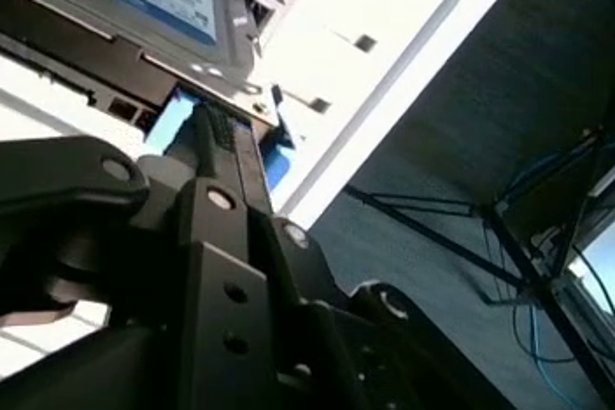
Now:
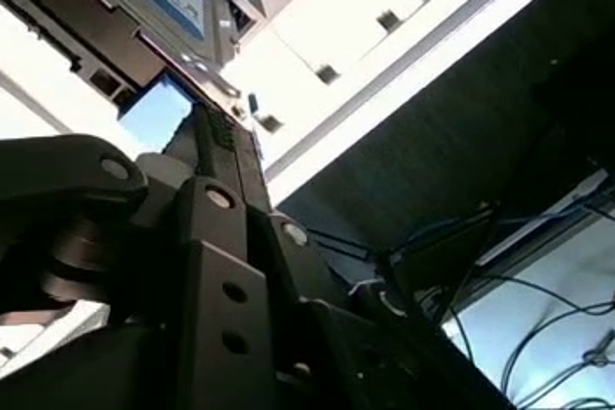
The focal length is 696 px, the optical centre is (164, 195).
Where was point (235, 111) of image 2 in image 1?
[257, 108]
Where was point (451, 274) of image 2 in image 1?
[565, 211]
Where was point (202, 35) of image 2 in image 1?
[214, 40]
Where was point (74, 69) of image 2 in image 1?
[90, 103]
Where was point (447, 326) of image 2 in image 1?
[574, 267]
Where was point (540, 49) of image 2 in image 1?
out of view
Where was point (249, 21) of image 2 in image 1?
[268, 12]
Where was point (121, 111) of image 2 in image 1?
[145, 133]
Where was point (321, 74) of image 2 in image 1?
[360, 44]
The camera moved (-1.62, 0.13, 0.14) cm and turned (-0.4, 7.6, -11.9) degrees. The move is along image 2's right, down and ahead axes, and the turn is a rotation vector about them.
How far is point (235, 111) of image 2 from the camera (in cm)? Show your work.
Match in image 1: (257, 108)
Lens distortion: small
Without the rotation = (257, 108) rotated by (0.4, -7.6, 11.9) degrees = (181, 115)
Shift in x = 181 - 235 = -54 px
Pixels from centre = 181 - 164 = 17 px
Depth = (focal length * move right - pixels from centre * move ahead) / shift = (696 * (-1.62) - 17 * 0.14) / (-54) = (-1127.52 - 2.38) / (-54) = -1129.9 / (-54) = 20.9 cm
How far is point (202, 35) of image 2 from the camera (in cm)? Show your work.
Match in image 1: (214, 40)
Lens distortion: small
Without the rotation = (214, 40) rotated by (0.4, -7.6, 11.9) degrees = (154, 40)
Shift in x = 154 - 202 = -48 px
Pixels from centre = 154 - 164 = -10 px
Depth = (focal length * move right - pixels from centre * move ahead) / shift = (696 * (-1.62) - (-10) * 0.14) / (-48) = (-1127.52 - (-1.4)) / (-48) = -1126.12 / (-48) = 23.5 cm
